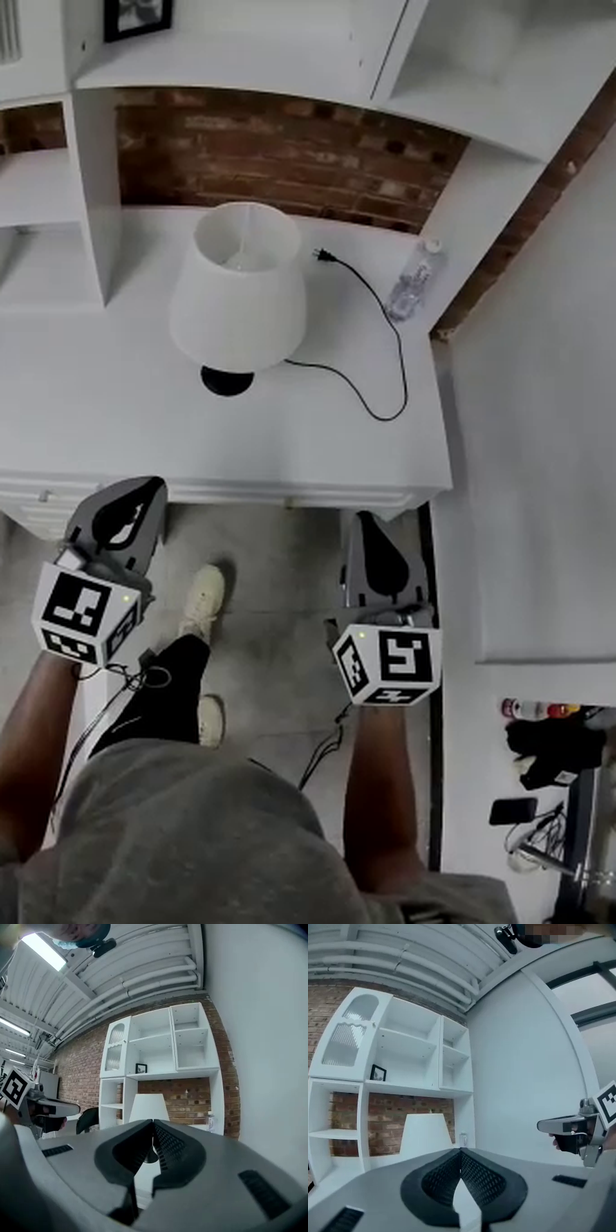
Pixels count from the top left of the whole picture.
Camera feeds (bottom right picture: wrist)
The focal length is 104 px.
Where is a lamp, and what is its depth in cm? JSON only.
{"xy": [424, 1134], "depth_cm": 32.9}
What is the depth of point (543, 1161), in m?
0.550
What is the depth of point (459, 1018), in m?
1.335
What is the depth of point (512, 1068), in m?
0.841
